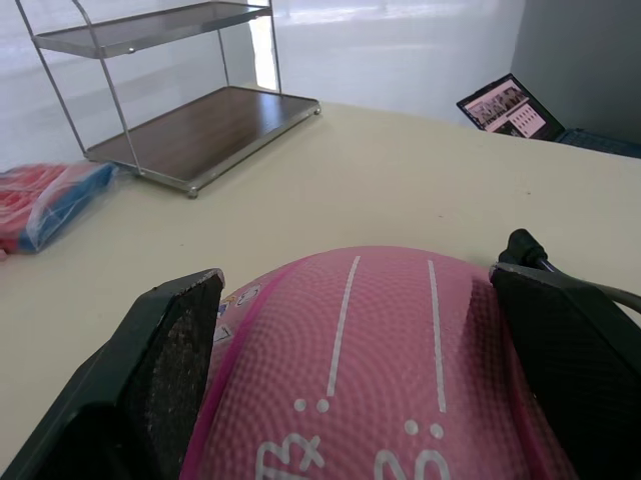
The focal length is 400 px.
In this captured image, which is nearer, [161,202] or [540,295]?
[540,295]

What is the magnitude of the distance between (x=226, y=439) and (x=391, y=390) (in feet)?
0.110

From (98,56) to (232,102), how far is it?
0.978ft

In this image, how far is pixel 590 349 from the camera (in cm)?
6.4

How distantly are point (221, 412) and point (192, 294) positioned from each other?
2.5cm

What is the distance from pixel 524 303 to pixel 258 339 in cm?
5.9

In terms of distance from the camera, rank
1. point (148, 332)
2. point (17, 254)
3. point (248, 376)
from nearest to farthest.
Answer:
1. point (148, 332)
2. point (248, 376)
3. point (17, 254)

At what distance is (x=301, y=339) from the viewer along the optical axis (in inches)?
3.46

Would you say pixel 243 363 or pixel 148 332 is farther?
pixel 243 363

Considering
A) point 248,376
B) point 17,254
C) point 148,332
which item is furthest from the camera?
point 17,254

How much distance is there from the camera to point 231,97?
2.400ft

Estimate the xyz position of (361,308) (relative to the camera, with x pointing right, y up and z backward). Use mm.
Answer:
(9, -16, -93)

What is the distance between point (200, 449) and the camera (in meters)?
0.077

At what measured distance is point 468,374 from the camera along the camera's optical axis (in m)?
0.081

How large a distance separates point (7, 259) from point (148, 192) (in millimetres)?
166

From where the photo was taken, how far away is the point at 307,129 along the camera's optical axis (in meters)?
0.630

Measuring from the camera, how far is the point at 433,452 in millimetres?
68

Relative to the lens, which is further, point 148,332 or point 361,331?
point 361,331

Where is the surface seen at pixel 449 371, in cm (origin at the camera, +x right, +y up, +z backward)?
(2.6, -2.7, -8.0)

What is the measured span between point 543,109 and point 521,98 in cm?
6.8

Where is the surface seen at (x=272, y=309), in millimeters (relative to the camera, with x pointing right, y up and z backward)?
(-13, -18, -101)

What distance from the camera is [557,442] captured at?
7.2 centimetres

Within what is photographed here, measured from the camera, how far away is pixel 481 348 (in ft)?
0.286
